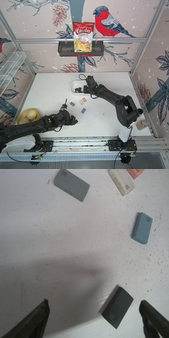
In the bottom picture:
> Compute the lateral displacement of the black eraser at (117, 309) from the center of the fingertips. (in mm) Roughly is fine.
right 33
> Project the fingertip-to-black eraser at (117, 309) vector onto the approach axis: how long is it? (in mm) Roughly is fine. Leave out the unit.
20
